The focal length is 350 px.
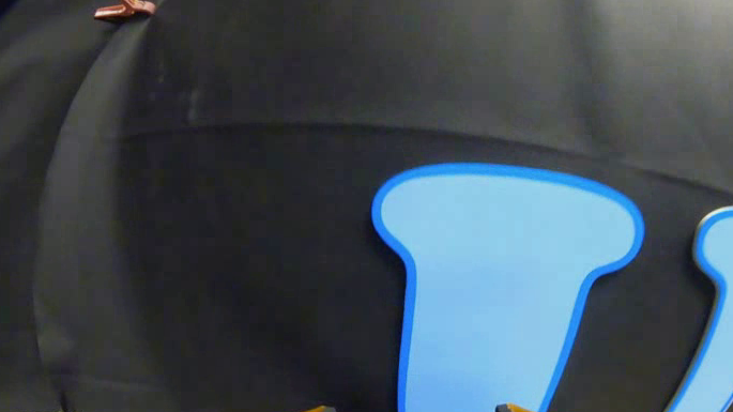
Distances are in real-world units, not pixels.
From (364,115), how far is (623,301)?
0.226 m

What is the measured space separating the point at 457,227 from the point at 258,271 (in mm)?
169

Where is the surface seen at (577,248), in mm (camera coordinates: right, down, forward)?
(126, 26, 177)

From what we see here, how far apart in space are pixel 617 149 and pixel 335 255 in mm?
209

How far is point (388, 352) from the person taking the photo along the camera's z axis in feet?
0.747

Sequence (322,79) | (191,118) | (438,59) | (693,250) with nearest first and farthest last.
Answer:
(693,250) → (438,59) → (322,79) → (191,118)

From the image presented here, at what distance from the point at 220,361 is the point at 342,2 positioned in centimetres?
40.5

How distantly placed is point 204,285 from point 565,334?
1.035 ft

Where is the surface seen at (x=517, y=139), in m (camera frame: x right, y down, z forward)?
(0.092, -0.050, 0.197)

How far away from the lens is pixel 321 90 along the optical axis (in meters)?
0.251

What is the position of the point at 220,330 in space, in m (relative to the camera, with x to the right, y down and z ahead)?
(-0.150, 0.132, 0.300)

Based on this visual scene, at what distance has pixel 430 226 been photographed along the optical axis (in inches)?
8.40

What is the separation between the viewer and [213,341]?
12.08 inches

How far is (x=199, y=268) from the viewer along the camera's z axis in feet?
1.002

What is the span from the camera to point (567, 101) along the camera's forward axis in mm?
186

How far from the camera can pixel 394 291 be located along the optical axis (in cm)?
22.5

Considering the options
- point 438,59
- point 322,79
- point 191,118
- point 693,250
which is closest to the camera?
point 693,250

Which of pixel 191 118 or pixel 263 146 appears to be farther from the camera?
pixel 191 118

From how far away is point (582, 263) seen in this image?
6.91 inches

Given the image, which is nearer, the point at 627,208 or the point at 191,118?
the point at 627,208

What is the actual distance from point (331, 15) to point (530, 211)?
241mm

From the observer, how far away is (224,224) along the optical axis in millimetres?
288
